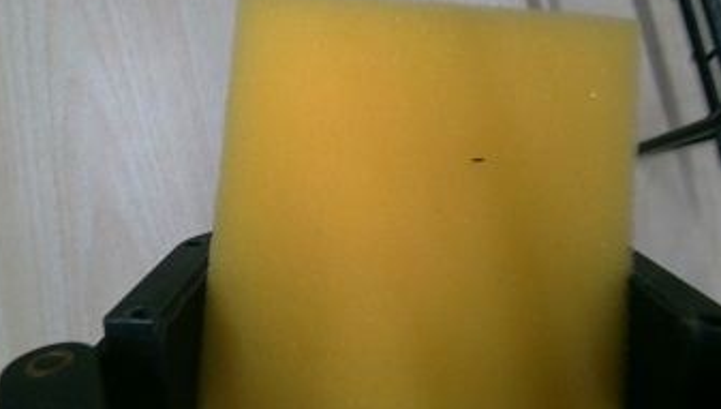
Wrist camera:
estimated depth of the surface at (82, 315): 0.142 m
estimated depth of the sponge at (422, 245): 0.065 m
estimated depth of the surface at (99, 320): 0.143 m
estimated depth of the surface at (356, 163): 0.065 m
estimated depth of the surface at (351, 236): 0.066 m
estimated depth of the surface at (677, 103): 0.157 m
